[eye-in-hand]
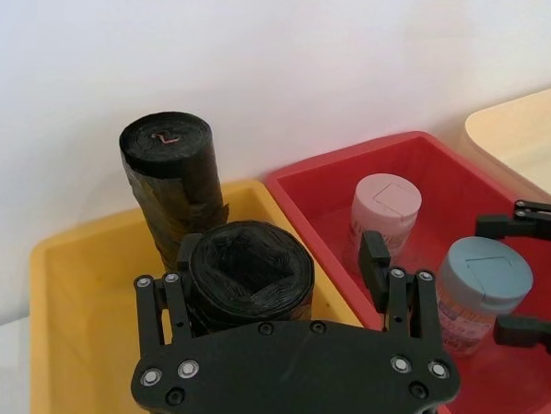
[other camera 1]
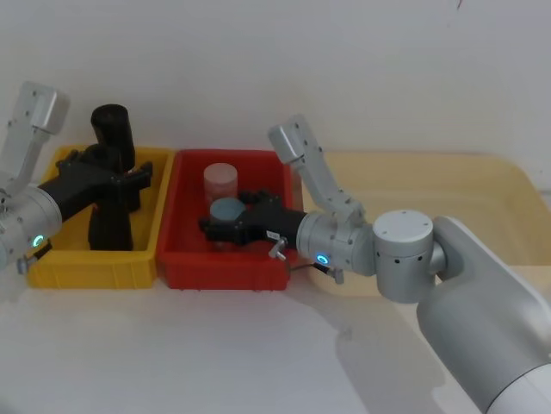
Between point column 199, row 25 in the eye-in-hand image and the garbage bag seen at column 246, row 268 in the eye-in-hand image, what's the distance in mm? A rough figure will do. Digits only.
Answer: 166
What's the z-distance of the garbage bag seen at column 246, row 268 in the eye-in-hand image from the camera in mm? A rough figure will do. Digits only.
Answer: 149
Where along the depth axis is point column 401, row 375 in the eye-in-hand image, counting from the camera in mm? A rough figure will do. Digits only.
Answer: 95
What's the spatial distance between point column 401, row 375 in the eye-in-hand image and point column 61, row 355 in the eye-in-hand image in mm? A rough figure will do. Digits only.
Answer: 219
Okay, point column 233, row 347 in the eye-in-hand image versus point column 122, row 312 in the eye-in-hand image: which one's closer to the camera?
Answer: point column 233, row 347 in the eye-in-hand image
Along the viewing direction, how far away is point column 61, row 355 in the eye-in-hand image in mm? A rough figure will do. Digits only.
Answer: 225
